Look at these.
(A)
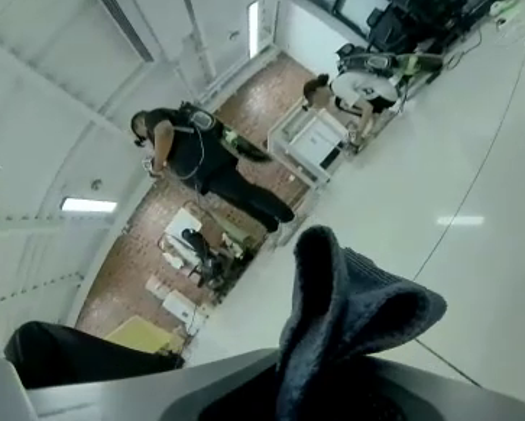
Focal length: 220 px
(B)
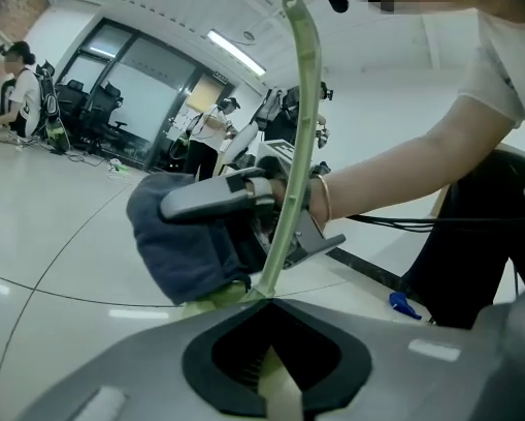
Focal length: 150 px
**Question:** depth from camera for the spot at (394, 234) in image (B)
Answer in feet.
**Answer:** 3.6 ft

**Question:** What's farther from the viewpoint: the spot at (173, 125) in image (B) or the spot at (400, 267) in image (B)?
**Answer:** The spot at (173, 125) in image (B)

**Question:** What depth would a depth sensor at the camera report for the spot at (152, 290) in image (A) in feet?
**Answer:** 12.3 ft

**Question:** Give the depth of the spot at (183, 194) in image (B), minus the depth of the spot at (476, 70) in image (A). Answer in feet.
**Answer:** -1.3 ft

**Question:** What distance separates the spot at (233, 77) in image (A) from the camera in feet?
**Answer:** 14.3 ft

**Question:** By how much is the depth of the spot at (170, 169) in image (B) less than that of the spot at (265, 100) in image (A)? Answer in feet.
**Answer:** 5.0 ft

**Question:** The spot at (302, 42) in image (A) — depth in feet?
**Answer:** 12.3 ft

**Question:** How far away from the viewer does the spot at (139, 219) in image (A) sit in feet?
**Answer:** 12.8 ft

